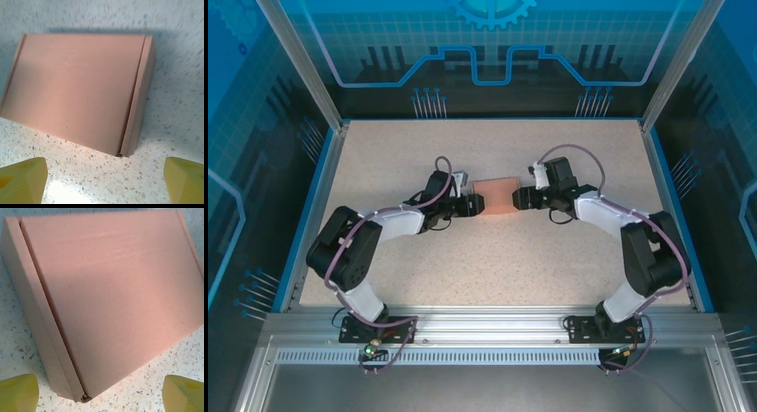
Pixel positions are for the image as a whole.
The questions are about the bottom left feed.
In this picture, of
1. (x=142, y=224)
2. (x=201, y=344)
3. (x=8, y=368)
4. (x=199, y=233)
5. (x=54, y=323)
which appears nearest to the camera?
(x=54, y=323)

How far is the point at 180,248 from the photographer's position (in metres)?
0.176

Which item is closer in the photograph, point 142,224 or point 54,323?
point 54,323

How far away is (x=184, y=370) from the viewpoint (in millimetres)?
212

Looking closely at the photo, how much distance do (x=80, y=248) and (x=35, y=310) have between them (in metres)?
0.044

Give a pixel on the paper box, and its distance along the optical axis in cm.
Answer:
[108, 299], 12.5 cm

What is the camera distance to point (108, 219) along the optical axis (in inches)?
5.43

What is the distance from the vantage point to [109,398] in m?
0.160

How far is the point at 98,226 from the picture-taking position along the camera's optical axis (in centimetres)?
13.2

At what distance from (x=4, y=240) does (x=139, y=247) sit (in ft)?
0.292

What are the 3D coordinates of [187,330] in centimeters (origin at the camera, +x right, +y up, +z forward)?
(6.4, -1.6, 15.8)

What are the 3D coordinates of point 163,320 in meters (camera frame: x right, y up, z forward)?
(0.043, -0.007, 0.147)

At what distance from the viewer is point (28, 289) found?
10.9 centimetres

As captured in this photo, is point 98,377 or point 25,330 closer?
point 98,377

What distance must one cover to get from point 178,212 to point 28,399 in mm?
189

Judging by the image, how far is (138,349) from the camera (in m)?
0.130

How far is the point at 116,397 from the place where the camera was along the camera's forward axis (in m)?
0.163

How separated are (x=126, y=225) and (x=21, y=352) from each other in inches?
4.37
